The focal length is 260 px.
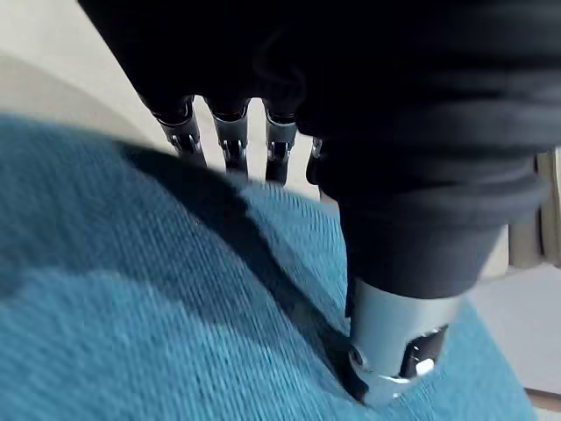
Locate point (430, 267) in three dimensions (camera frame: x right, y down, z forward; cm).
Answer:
(3.4, 1.2, 6.3)

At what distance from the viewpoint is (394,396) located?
3.61 inches

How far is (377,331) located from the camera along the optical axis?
0.256ft

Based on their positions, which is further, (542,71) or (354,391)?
(354,391)

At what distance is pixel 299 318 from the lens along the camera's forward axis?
0.343ft

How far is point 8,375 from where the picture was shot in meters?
0.09

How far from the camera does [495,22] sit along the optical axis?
0.132 ft

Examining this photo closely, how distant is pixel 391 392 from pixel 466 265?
5.2cm

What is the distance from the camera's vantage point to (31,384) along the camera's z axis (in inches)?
3.74

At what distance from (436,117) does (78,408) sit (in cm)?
14.1

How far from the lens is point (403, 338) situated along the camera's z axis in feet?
0.25

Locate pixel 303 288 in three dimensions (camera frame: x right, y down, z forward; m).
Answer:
(0.007, 0.030, 0.113)

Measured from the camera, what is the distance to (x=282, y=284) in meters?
0.11

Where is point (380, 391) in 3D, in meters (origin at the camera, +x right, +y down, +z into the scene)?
(0.031, 0.058, 0.089)

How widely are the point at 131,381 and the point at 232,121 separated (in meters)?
0.12

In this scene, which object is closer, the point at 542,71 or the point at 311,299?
the point at 542,71

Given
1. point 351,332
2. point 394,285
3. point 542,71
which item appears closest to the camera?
point 542,71

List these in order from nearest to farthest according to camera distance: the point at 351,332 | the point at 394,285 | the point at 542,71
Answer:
the point at 542,71 < the point at 394,285 < the point at 351,332

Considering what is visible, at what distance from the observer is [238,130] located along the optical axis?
0.457 ft

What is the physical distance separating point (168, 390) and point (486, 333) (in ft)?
0.39

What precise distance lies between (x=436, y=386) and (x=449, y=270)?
0.222 ft
